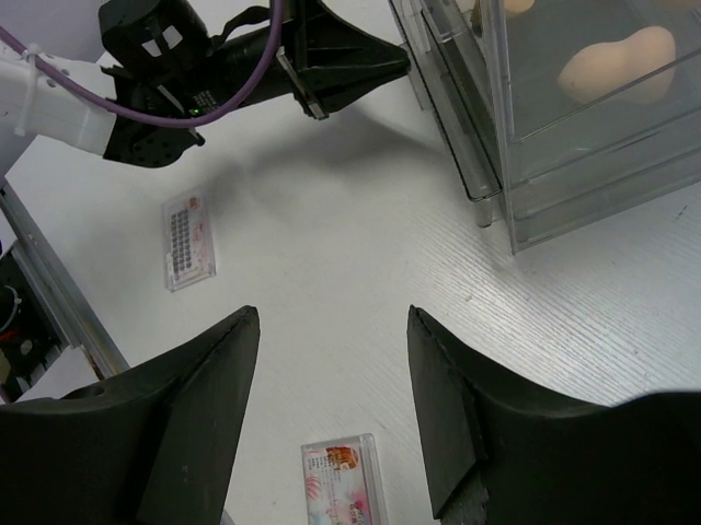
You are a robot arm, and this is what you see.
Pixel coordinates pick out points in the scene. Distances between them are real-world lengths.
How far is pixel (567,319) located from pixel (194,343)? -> 305 mm
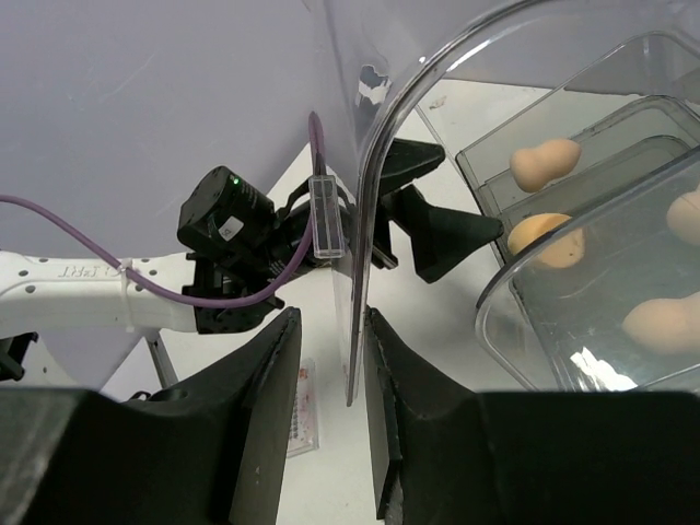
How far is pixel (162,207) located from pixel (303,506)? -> 609 mm
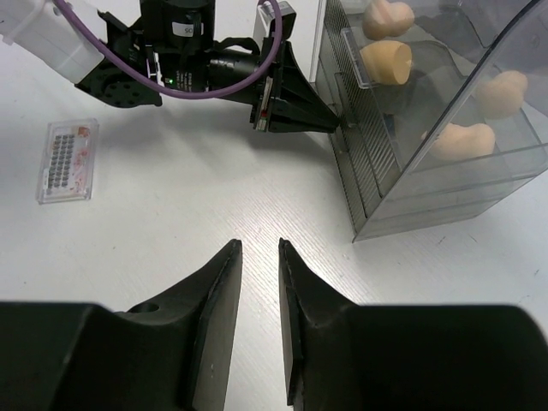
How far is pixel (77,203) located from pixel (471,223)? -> 485 mm
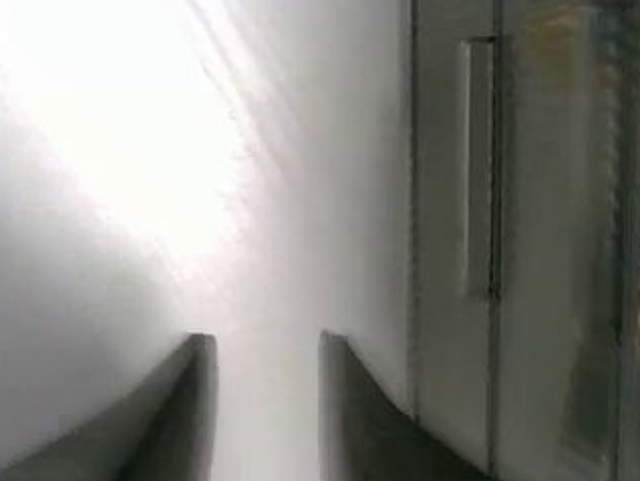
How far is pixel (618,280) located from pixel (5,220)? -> 167 mm
